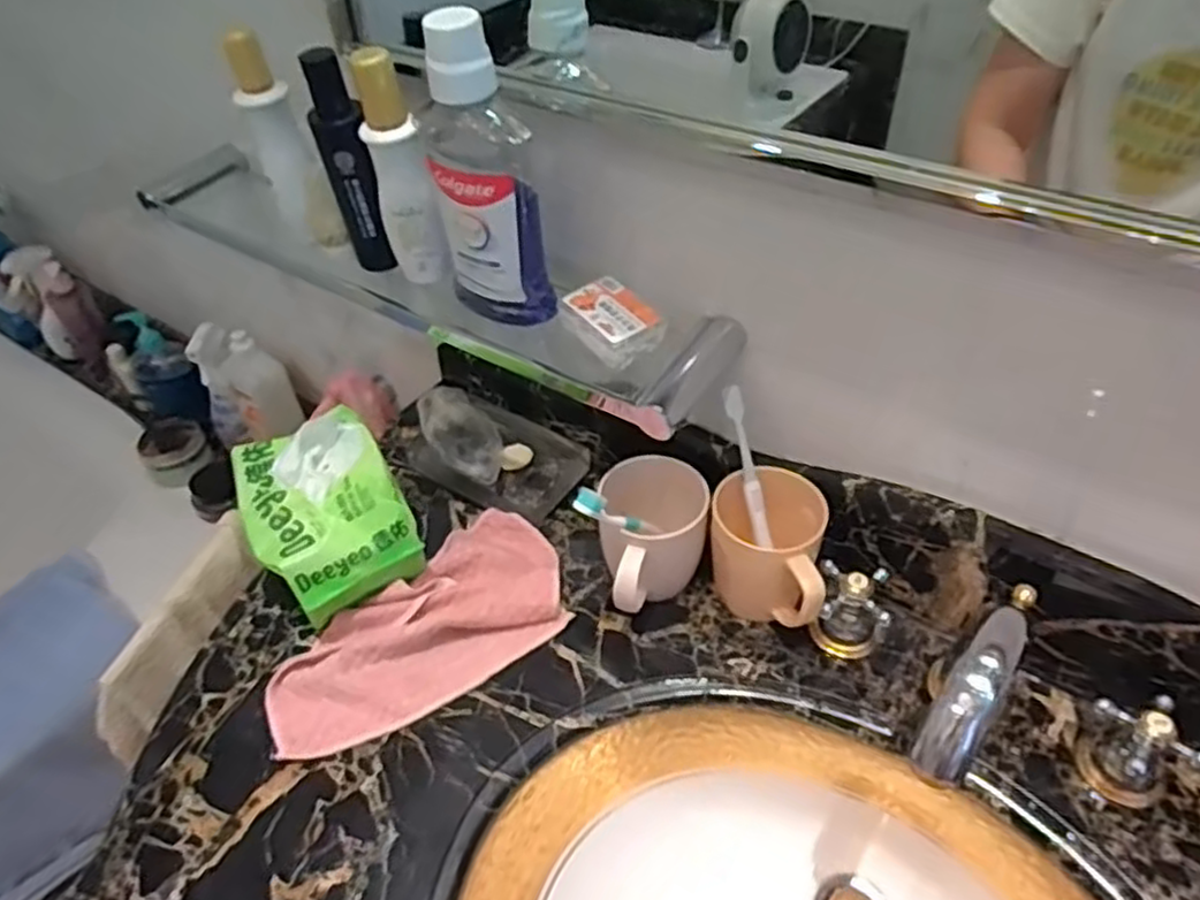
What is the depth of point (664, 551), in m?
0.60
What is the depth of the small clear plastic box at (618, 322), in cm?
60.2
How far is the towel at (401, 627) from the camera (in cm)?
63.9
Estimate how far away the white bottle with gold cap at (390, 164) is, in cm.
61.3
